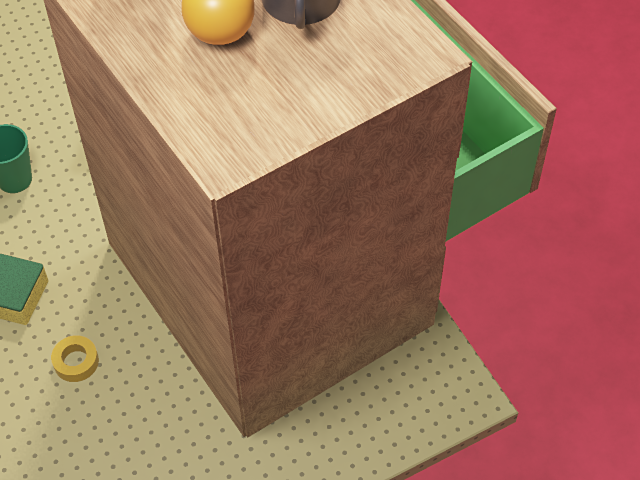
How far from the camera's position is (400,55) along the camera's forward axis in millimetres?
1184

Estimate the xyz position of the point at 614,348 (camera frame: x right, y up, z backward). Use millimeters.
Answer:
(586, -216, -2406)

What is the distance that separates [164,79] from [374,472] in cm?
57.3

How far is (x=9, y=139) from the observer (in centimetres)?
169.5

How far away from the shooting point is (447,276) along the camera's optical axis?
250.5 centimetres

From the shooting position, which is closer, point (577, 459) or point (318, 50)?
point (318, 50)

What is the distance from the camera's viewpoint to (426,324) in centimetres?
157.1

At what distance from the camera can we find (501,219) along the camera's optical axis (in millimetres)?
2585

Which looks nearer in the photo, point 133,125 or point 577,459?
point 133,125

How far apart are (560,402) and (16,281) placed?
1178mm

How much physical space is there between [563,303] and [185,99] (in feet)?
4.84

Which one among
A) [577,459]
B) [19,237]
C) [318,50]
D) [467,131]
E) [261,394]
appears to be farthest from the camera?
[577,459]

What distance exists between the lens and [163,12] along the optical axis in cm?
122.0

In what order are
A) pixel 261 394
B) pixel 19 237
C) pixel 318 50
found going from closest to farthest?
pixel 318 50 < pixel 261 394 < pixel 19 237

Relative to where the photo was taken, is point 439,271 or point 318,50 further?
point 439,271

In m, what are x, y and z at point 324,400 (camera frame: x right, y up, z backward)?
(0.006, -0.202, -1.525)

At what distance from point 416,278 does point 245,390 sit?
245mm

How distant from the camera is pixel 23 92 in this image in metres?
1.82

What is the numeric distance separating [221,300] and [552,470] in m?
1.21

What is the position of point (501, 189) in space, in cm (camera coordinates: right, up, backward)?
(21.6, 6.0, -144.1)

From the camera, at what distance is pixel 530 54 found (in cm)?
285.3

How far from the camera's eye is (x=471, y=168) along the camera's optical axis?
1358mm

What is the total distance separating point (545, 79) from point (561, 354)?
2.386 feet
